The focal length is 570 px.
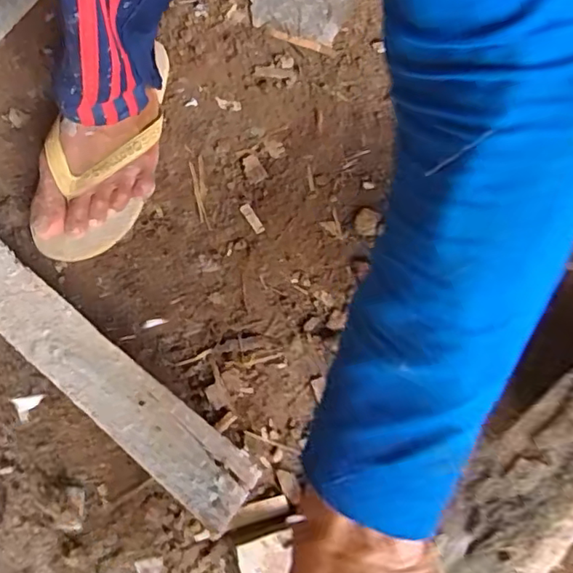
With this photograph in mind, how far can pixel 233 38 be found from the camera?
58.3cm

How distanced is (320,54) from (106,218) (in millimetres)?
296

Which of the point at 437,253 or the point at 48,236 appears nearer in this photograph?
the point at 437,253

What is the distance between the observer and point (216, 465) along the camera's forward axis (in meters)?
0.478

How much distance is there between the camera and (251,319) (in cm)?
54.0

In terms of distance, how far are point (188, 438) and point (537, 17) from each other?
0.378m

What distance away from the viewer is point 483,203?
24.7 cm

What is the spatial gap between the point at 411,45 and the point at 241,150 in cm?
34.6

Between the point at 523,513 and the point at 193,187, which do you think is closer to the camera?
the point at 523,513

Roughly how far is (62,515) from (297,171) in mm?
363

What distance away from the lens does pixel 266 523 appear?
51.8 cm

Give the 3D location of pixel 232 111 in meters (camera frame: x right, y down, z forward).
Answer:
(-0.054, -0.181, 0.570)

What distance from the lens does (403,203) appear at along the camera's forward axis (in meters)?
0.271

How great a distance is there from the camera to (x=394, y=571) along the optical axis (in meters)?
0.346

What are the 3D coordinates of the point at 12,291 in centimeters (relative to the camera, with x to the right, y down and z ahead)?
(-22.9, 0.7, 45.3)

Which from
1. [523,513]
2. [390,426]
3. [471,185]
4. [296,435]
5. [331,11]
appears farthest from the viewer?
[331,11]

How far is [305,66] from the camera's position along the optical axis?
0.594 metres

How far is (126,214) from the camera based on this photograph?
511 mm

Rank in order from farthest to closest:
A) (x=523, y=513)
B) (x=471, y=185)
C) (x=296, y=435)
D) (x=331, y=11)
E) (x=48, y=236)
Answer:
(x=331, y=11), (x=296, y=435), (x=48, y=236), (x=523, y=513), (x=471, y=185)

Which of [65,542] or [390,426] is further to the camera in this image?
[65,542]

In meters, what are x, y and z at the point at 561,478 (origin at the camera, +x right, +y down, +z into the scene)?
(0.131, 0.088, 0.362)

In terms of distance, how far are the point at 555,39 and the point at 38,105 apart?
474 mm

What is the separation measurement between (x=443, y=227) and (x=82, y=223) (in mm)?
338
